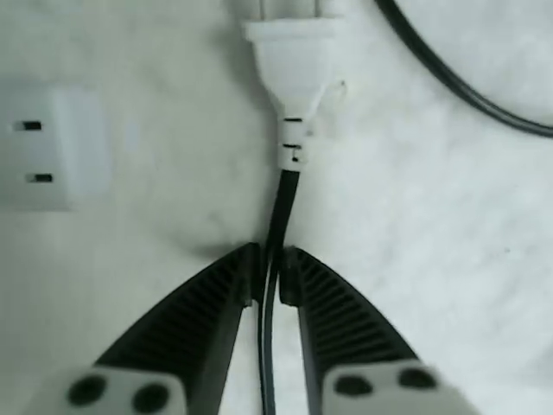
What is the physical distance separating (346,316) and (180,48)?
87 millimetres

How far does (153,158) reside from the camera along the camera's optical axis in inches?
4.80

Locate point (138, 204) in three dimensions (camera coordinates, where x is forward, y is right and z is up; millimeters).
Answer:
(127, -48, 1)

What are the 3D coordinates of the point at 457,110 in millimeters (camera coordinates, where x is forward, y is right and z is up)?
(115, 51, 29)

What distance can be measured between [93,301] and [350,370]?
0.102 m

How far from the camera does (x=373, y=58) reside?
0.111m

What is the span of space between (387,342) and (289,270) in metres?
0.038

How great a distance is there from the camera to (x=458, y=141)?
0.388 ft

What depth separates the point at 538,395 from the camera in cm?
15.3

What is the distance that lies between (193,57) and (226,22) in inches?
0.53

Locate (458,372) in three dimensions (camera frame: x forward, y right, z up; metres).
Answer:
(0.148, 0.066, -0.062)

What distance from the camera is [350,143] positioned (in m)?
0.119

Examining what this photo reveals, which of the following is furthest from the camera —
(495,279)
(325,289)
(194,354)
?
(495,279)

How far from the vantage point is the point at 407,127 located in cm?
11.7

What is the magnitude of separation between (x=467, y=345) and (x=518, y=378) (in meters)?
0.028

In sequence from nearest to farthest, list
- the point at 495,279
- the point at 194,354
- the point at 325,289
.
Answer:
the point at 194,354 < the point at 325,289 < the point at 495,279

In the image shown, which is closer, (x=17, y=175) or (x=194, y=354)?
(x=194, y=354)

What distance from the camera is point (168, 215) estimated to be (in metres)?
0.129

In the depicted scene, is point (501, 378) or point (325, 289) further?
point (501, 378)

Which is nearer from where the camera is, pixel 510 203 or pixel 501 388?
pixel 510 203

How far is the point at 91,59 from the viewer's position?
11.2cm

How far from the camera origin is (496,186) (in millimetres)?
123

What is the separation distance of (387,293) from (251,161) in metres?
0.066
